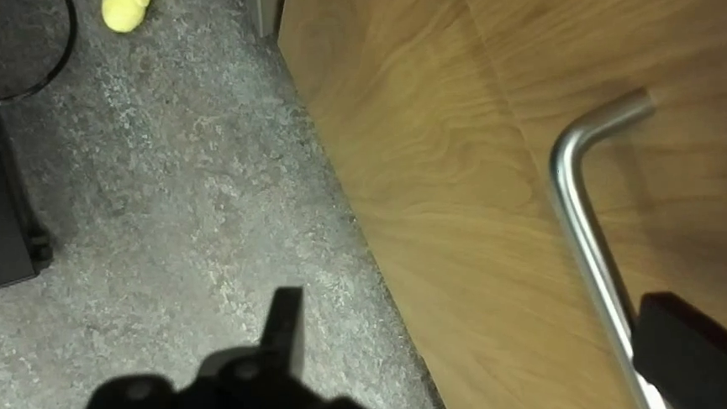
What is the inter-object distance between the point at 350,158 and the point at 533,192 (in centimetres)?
37.1

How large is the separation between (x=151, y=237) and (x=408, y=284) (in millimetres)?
372

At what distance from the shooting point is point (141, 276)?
79.9cm

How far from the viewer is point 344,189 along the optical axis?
30.15 inches

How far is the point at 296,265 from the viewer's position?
83.3 centimetres

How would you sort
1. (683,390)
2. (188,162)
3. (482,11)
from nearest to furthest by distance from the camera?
(683,390)
(482,11)
(188,162)

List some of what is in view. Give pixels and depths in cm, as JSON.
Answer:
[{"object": "floor", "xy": [210, 219], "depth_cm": 81.3}, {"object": "wooden panel", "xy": [429, 170], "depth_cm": 38.6}]

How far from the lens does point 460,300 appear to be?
455 millimetres

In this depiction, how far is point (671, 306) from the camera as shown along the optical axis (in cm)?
14.4

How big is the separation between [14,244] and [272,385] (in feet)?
2.376

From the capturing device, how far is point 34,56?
77.3 centimetres

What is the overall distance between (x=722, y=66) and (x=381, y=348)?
75.5 cm

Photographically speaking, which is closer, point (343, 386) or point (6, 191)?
point (6, 191)

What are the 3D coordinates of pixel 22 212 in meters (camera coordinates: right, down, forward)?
(-0.414, 0.009, 0.738)

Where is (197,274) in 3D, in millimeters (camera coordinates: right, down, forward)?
(-220, 93, 811)

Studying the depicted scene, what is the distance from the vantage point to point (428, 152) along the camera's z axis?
0.371 m

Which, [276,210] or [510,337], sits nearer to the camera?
[510,337]

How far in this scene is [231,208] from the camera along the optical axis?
817 millimetres
